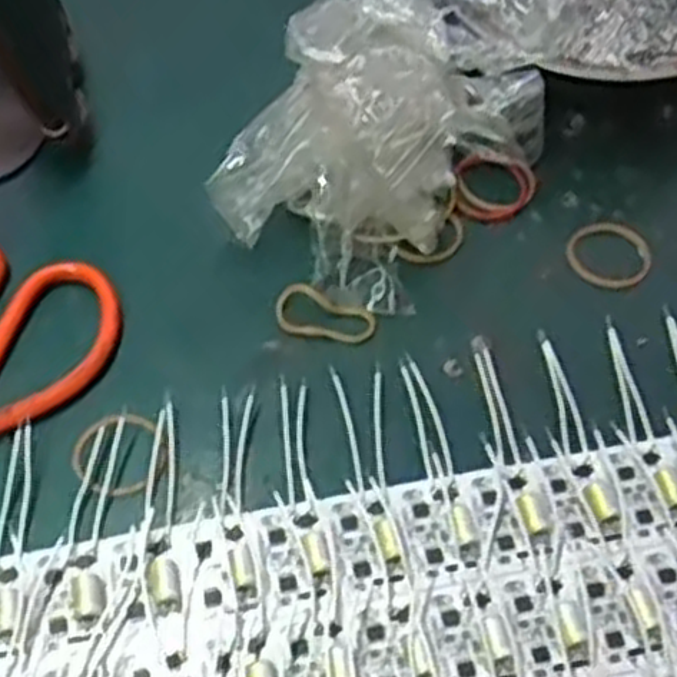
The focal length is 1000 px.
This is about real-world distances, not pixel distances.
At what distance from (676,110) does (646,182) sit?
3.8 cm

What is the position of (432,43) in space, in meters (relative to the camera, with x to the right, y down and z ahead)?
(0.033, -0.103, 0.356)

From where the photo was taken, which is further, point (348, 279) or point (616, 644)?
point (348, 279)

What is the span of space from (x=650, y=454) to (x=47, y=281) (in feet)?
0.683

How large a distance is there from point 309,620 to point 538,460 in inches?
3.51

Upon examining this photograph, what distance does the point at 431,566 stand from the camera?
297 mm

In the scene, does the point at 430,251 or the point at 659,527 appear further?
the point at 430,251

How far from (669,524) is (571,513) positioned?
3.0 cm

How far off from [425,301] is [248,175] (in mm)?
75

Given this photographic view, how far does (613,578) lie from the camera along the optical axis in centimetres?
29.6

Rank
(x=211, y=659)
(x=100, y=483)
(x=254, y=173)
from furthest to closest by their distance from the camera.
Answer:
1. (x=254, y=173)
2. (x=100, y=483)
3. (x=211, y=659)

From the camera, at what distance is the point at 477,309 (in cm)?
34.9

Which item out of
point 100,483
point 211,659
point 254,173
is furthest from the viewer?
point 254,173

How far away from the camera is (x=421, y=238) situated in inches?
13.84

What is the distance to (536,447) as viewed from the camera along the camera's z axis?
12.52 inches

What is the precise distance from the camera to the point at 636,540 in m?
0.304

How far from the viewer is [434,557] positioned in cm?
29.8

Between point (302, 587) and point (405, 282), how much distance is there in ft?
0.385

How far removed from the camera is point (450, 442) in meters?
0.319

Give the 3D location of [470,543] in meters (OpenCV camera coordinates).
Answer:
(0.040, 0.061, 0.298)

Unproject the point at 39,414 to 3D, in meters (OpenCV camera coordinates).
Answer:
(-0.095, 0.024, 0.314)

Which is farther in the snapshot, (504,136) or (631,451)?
(504,136)

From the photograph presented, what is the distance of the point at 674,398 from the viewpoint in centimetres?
32.5
